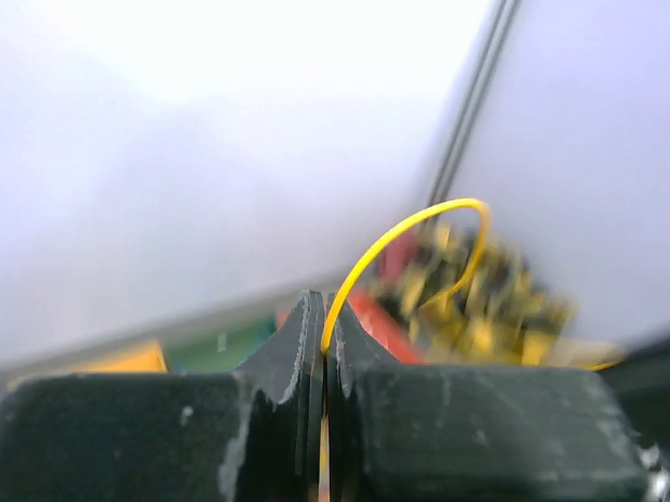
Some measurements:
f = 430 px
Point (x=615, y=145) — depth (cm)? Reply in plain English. Estimated at 66.3 centimetres.
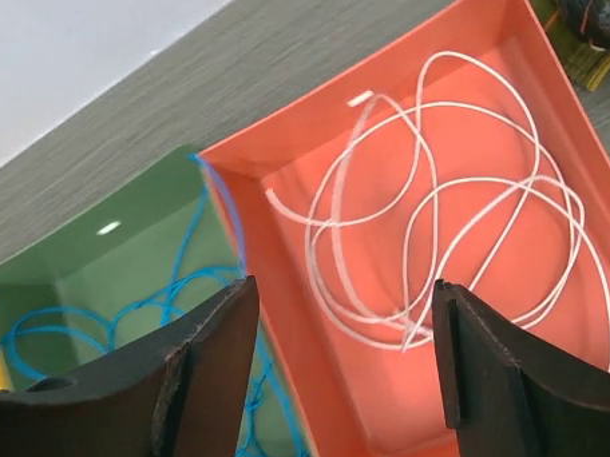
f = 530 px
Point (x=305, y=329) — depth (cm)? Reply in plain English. Estimated at 30.3 centimetres.
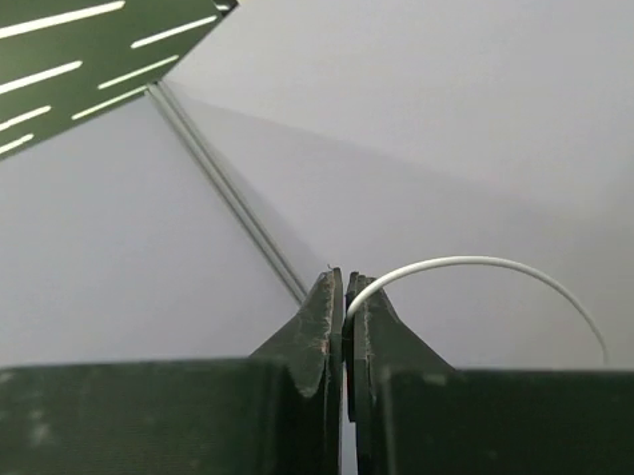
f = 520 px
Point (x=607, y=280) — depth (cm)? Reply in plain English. Estimated at 74.9 centimetres.
